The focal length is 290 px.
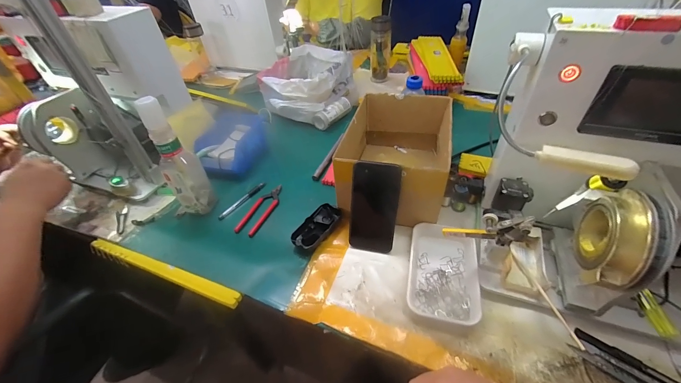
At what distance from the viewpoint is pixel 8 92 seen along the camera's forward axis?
1.29 metres

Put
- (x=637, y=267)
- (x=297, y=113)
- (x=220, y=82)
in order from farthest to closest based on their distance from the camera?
(x=220, y=82), (x=297, y=113), (x=637, y=267)

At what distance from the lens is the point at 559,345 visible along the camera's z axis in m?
0.40

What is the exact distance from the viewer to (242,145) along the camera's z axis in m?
0.72

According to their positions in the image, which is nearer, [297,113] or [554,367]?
[554,367]

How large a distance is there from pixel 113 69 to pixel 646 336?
104.5 centimetres

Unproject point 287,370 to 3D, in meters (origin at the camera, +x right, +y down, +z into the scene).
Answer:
(-0.199, 0.669, 1.092)

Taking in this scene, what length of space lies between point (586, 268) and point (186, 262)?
60.3 cm

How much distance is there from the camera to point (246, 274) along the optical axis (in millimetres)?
503

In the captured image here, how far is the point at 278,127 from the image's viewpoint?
88.0 centimetres

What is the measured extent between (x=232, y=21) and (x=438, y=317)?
1.24 m

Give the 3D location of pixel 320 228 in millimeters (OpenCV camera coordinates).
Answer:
(-39, 73, 572)

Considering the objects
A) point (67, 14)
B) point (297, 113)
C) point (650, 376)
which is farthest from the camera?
point (297, 113)

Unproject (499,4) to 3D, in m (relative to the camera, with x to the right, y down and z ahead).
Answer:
(0.414, -0.487, 0.758)

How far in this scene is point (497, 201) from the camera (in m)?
0.50

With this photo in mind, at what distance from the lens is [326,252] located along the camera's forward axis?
538 millimetres

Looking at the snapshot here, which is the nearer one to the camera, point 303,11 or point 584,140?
point 584,140

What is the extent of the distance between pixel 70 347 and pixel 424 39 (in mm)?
1351

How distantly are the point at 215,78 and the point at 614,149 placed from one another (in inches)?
52.62

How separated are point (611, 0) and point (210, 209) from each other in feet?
3.13

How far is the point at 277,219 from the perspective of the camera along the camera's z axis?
1.990 ft

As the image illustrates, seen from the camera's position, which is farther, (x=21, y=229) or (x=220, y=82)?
(x=220, y=82)

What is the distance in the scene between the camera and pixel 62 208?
0.73 metres
